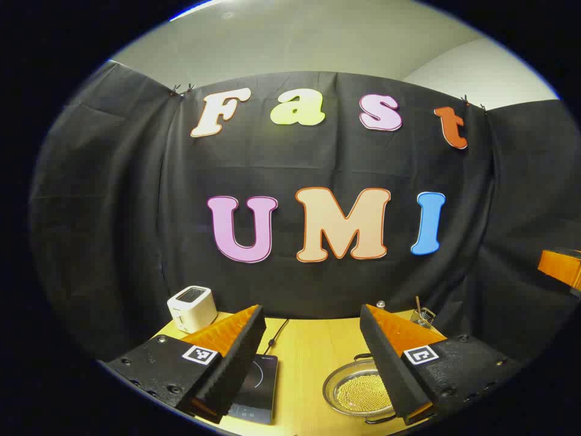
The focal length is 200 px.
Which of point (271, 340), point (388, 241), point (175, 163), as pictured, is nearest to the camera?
point (271, 340)

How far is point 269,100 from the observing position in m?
0.717

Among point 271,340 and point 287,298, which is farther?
point 287,298

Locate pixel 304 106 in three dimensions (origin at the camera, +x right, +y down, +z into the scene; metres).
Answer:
(0.045, -0.534, 0.694)

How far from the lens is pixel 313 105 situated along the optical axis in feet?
2.264

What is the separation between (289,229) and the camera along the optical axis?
69.8cm

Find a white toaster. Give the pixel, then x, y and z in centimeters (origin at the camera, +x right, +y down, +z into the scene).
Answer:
(191, 307), at (-36.6, 35.7, 55.9)

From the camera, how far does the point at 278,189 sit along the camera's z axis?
702 mm

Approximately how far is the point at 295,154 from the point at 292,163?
4.3 cm

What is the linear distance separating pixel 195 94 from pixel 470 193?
4.852 feet

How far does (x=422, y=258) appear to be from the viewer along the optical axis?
0.648m

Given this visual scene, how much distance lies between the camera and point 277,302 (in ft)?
2.351

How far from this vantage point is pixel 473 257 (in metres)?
0.543

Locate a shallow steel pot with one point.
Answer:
[349,390]

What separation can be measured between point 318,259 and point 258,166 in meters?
0.456

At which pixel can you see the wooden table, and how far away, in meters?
(307, 363), 0.450 meters

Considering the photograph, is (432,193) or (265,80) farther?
(265,80)

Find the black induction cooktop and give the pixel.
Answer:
(257,387)

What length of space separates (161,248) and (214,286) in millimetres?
330

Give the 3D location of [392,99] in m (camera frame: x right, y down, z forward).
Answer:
(0.446, -0.635, 0.639)

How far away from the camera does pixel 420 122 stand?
60.9cm
